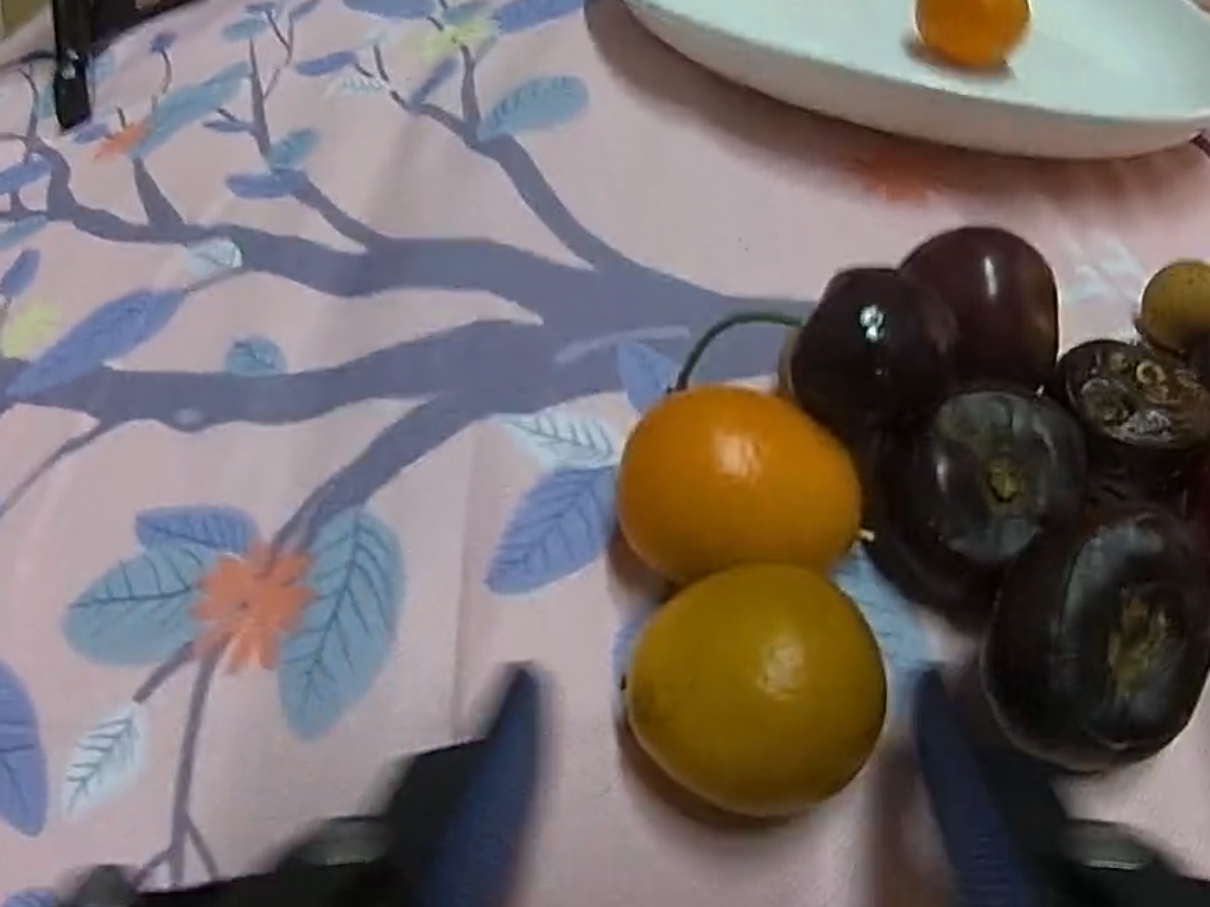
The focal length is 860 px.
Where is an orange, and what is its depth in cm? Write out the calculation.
Location: (725, 473)
Edges: (617, 491), (854, 470)
Span in pixels = √((854 - 617)² + (491 - 470)²) = 238 px
Real span ≈ 3.8 cm
Depth = focal length × real span / span in pixels = 860 × 3.8 / 238 = 13.7 cm
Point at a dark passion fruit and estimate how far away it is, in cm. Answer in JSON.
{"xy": [989, 473], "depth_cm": 14.5}
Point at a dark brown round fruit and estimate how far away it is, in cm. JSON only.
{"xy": [1106, 617], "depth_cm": 11.9}
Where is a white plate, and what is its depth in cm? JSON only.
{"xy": [1121, 70], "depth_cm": 30.1}
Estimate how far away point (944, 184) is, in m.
0.236
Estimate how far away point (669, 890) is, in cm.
11.6
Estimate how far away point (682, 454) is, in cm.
13.1
